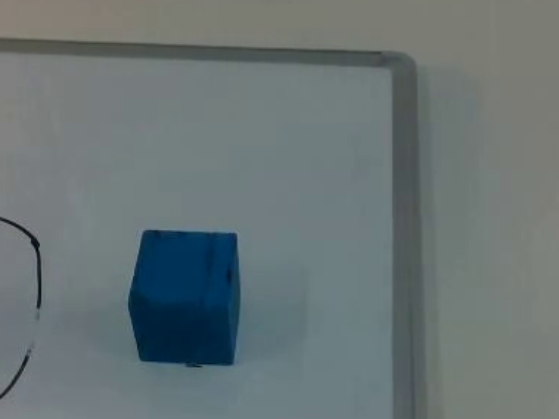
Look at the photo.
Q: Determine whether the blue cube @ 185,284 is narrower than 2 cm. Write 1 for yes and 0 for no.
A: 0
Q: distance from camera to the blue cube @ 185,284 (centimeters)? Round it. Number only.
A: 44
